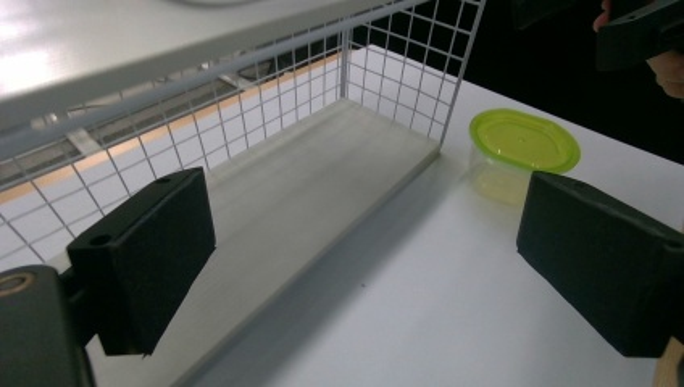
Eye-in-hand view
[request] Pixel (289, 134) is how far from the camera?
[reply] 16.1 inches
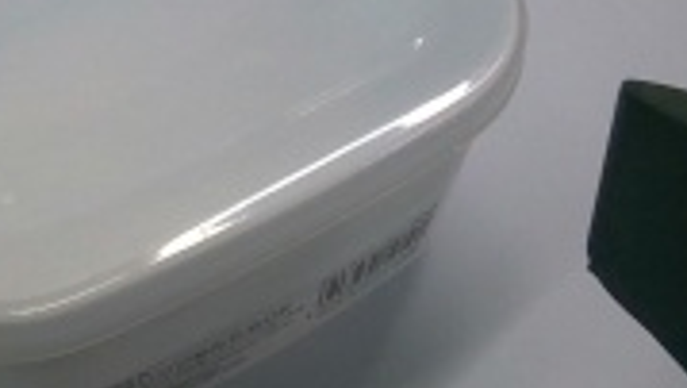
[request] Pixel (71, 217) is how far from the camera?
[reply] 4.4 inches
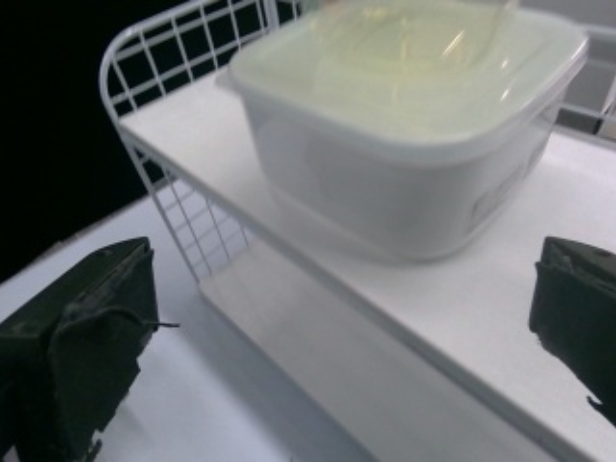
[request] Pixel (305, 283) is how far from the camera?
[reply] 16.0 inches
